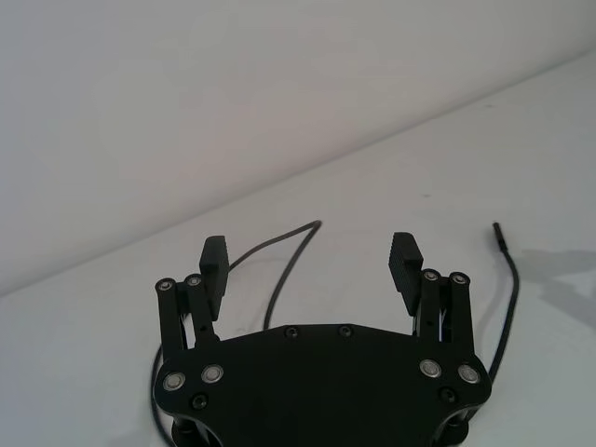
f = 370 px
1. I want to know how far the surface at column 172, row 182 is from the camera.
(A) 50.7 cm
(B) 34.5 cm
(C) 15.9 cm
(D) 23.4 cm
A
2. Give me the range from the camera to the surface at column 46, row 189.
(A) 12.1 cm
(B) 45.4 cm
(C) 87.7 cm
(D) 23.4 cm
B
3. What's the camera's distance to the surface at column 68, row 162?
(A) 17.2 cm
(B) 44.6 cm
(C) 27.6 cm
B
